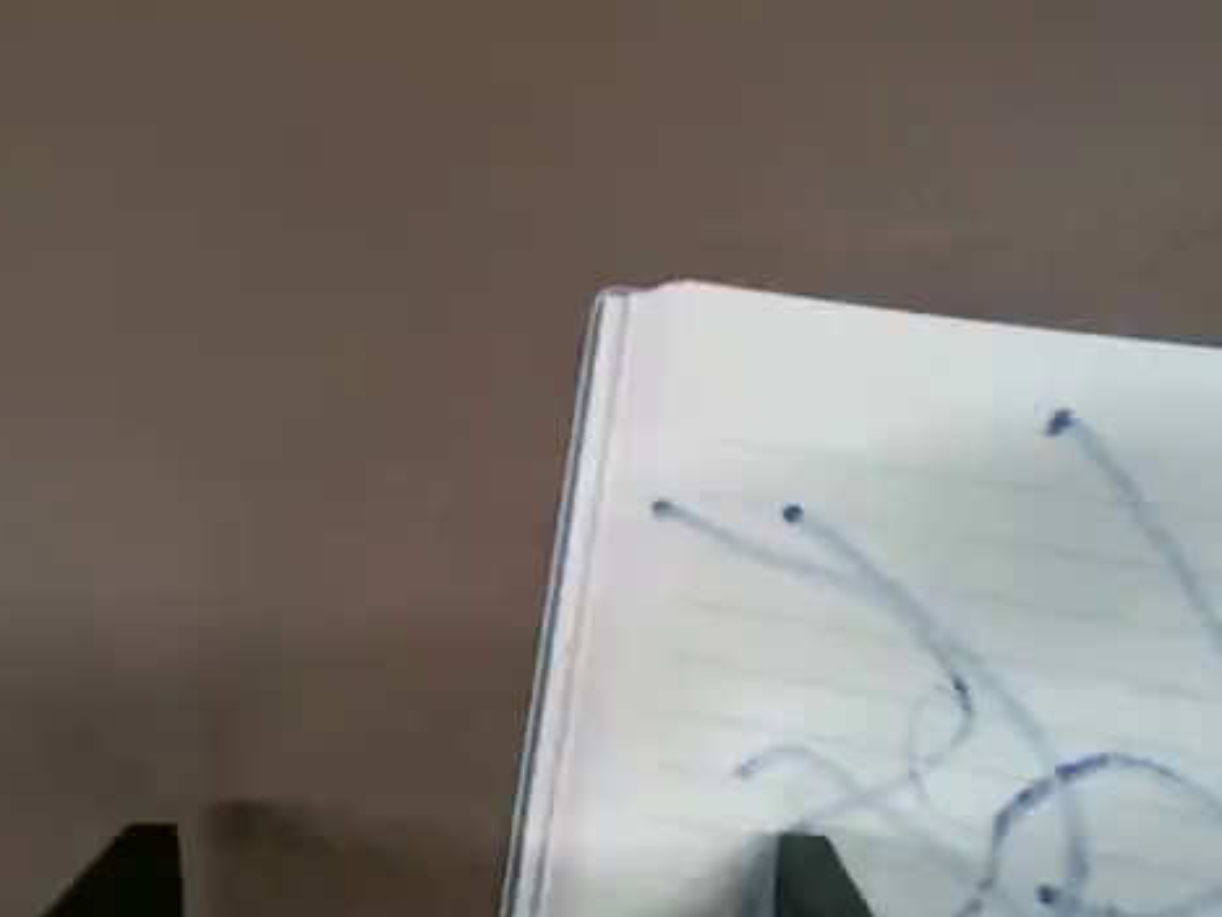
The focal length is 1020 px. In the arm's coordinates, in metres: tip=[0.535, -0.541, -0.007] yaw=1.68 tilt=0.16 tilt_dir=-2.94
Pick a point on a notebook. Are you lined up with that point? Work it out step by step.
Notebook: at (988, 604)
Going straight down, the gripper lands at: (483, 844)
Error right in the picture: about 0.072 m
Error up in the picture: about 0.037 m
Picture right, in the arm's axes = (cos(yaw), sin(yaw)) = (cos(1.68), sin(1.68)) = (-0.109, 0.994)
Picture up, in the arm's axes = (-sin(yaw), cos(yaw)) = (-0.994, -0.109)
Move = error right * picture right + error up * picture up = 0.072 * (-0.109, 0.994) + 0.037 * (-0.994, -0.109) = (-0.045, 0.068) m
Goal = tip + move = (0.535, -0.541) + (-0.045, 0.068) = (0.490, -0.473) m
Length of the move = sqrt((-0.045)^2 + 0.068^2) = 0.082 m
Lined up (within 0.02 m)? 0.082 >= 0.02, so no
